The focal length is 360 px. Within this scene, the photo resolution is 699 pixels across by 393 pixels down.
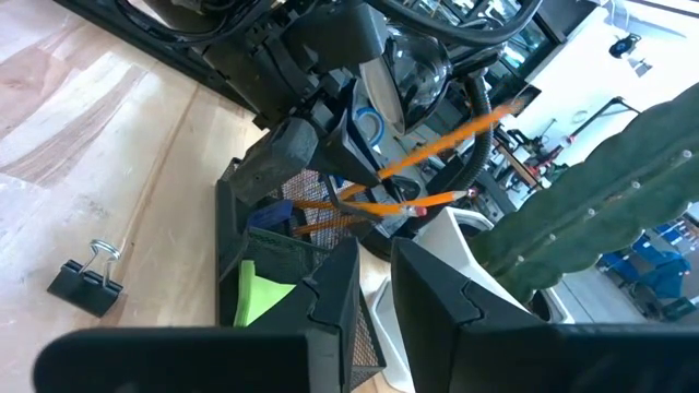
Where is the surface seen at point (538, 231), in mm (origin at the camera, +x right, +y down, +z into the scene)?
(148, 29, 273)

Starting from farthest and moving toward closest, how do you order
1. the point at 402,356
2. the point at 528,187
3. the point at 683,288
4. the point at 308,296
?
the point at 683,288, the point at 528,187, the point at 402,356, the point at 308,296

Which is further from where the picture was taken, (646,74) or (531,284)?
(646,74)

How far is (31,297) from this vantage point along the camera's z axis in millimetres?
191

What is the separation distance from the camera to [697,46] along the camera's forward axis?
356.6 cm

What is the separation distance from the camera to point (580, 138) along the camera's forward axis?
382.0 centimetres

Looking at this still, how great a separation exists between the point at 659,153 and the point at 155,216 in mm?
368

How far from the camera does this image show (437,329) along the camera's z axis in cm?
7.1

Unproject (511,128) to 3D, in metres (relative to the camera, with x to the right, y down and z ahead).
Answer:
(1.811, -0.725, 3.897)

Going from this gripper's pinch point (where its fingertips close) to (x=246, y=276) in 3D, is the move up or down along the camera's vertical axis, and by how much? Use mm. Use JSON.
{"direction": "down", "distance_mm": 44}

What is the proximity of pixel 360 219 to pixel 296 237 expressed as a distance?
59 millimetres

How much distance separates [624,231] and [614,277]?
718.5 cm

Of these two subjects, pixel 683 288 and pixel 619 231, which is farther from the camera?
pixel 683 288

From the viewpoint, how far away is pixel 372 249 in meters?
0.451

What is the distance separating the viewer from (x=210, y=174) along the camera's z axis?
0.362 metres

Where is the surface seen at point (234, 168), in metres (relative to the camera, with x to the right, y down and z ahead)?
(-0.107, -0.024, 0.334)

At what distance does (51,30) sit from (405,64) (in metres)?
0.371

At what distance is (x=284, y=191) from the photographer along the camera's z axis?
1.147 feet

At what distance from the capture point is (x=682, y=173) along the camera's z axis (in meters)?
0.229

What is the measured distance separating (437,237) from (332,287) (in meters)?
0.253

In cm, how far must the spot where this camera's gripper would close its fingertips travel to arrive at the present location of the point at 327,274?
3.5

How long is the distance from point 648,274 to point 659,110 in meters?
7.059

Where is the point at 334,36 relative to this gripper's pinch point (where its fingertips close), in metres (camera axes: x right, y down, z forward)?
(-0.018, -0.114, 0.105)

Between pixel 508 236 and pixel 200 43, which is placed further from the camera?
pixel 508 236

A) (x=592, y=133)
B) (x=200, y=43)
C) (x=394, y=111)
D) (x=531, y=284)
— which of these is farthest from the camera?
(x=592, y=133)

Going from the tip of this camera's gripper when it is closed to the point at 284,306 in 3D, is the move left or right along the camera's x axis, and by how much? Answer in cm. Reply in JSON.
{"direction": "left", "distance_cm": 2.2}

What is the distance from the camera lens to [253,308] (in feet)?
0.847
